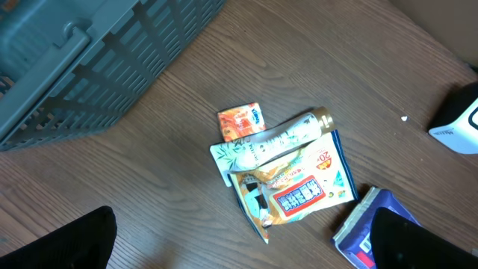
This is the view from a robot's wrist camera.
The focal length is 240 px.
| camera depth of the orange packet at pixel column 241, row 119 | 41.6 cm |
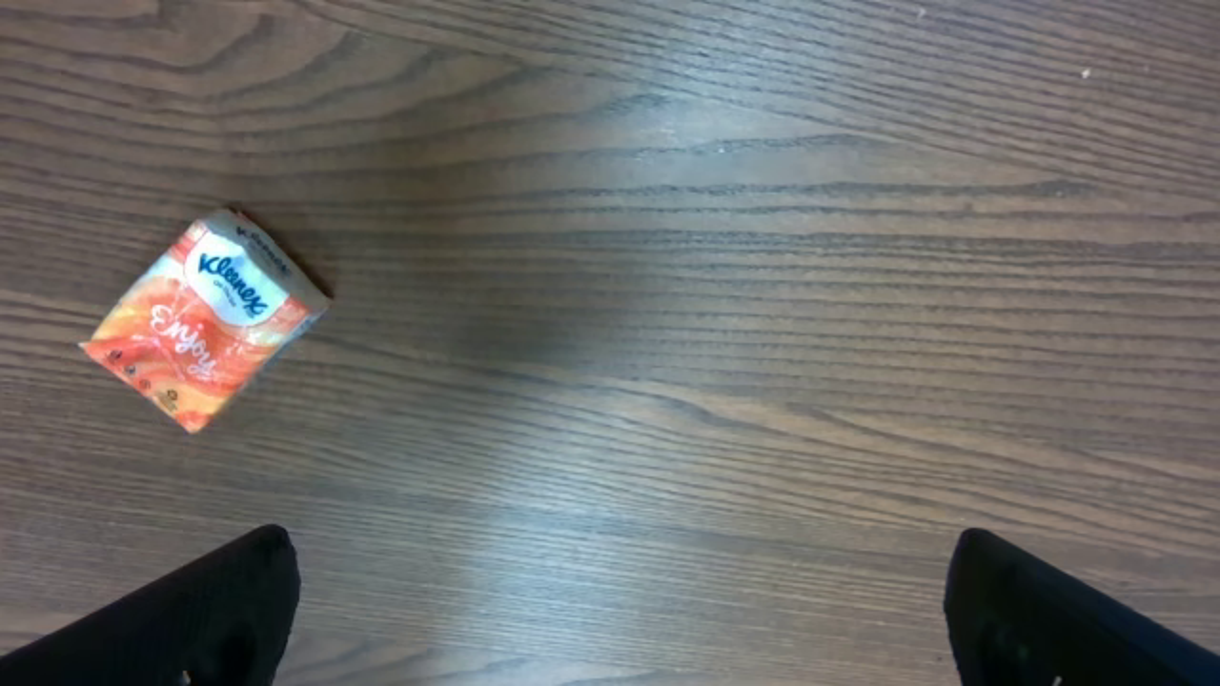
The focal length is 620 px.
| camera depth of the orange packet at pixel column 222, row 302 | 23.0 cm |
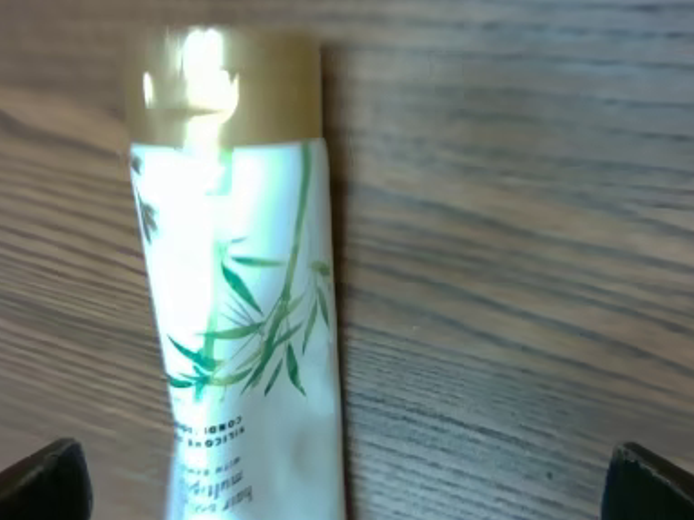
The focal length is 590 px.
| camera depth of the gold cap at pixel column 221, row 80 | 12.9 cm |
